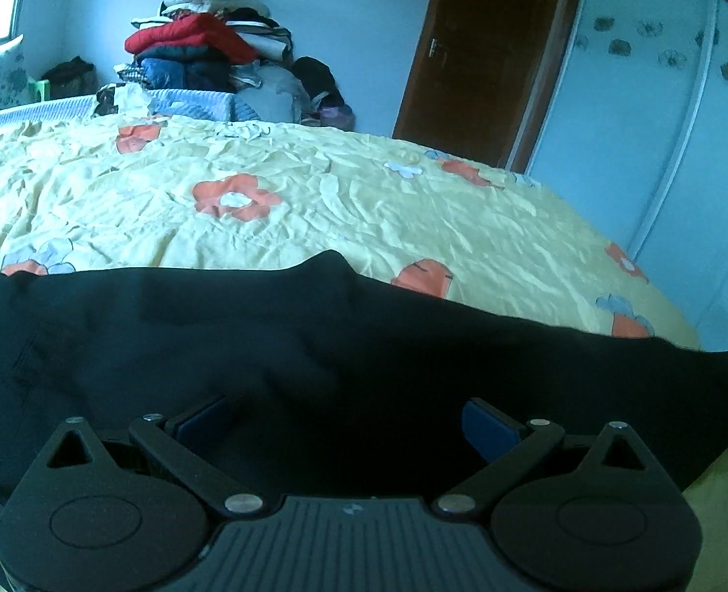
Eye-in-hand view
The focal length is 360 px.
1. The yellow flowered bedspread @ (307,206) or the brown door @ (482,69): which one is farther away from the camera? Reply in plain English.
Depth comparison of the yellow flowered bedspread @ (307,206) and the brown door @ (482,69): the farther is the brown door.
2. How far into the scene is the spot at pixel (304,472), counting from the camera (inches)? Reply in plain English.
Relative to the camera, the spot at pixel (304,472) sits at a depth of 5.5 inches.
3. How far is the spot at pixel (555,40) beyond the black pants @ (307,336) as seen from the camera (inches)? Reply in plain English.
Along the depth axis, the spot at pixel (555,40) lies beyond the black pants @ (307,336) by 36.0 inches.
4. Between the spot at pixel (541,153) and the spot at pixel (408,148), what's closest to the camera? Reply in plain English.
Between the spot at pixel (408,148) and the spot at pixel (541,153), the nearer to the camera turns out to be the spot at pixel (408,148).
